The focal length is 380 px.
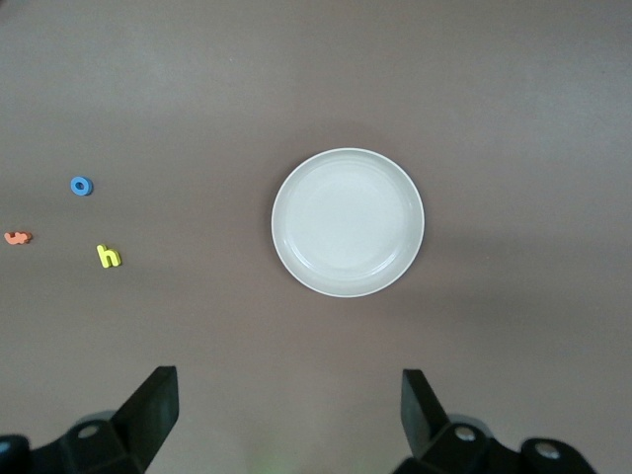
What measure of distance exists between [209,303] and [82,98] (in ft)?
1.052

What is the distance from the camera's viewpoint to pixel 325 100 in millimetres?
483

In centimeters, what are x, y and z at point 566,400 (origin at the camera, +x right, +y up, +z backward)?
(37.9, -24.8, -57.8)

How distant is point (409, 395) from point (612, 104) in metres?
0.529

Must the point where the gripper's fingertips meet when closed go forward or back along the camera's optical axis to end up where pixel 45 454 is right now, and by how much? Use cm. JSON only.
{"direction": "back", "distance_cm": 6.1}

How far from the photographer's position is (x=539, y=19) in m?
0.454

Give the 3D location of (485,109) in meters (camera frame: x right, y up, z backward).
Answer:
(0.211, 0.164, -0.481)

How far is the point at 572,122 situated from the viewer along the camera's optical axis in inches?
18.98

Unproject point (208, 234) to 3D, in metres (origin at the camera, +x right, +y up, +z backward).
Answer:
(-0.152, 0.006, -0.531)

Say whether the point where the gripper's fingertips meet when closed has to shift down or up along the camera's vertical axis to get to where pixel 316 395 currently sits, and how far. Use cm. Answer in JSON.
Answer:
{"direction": "down", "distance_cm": 18.3}

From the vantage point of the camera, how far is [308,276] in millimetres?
526

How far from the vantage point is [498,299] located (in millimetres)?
543

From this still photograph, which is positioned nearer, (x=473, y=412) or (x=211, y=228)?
(x=211, y=228)

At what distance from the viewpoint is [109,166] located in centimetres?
51.1

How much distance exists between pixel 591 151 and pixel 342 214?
0.332 m

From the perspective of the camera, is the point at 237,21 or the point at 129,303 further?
the point at 129,303

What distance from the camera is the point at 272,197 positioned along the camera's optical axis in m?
0.516

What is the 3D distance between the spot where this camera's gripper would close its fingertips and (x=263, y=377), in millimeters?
455

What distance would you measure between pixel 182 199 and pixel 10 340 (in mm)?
360

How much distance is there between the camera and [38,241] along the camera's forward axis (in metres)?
0.539

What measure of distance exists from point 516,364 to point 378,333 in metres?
0.214

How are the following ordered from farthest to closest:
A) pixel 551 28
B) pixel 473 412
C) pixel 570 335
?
1. pixel 473 412
2. pixel 570 335
3. pixel 551 28

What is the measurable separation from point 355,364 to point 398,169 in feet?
0.973

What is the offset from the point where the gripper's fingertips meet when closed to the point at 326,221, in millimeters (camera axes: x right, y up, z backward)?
(21, 82, -353)

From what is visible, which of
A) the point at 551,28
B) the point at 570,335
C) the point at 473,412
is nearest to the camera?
the point at 551,28

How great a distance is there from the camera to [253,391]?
1.941ft

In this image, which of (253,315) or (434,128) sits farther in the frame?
(253,315)
